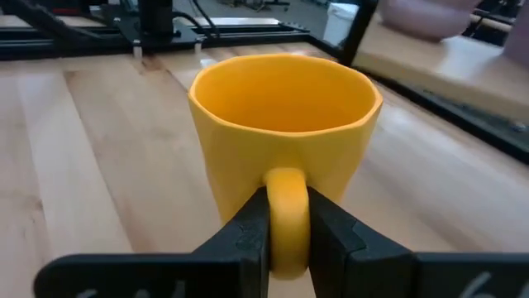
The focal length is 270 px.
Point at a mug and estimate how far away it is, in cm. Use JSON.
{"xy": [285, 107], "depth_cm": 17.2}
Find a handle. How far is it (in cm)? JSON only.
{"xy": [283, 178], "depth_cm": 9.6}
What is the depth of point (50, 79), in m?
0.348
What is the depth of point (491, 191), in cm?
34.4
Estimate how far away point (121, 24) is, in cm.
46.8
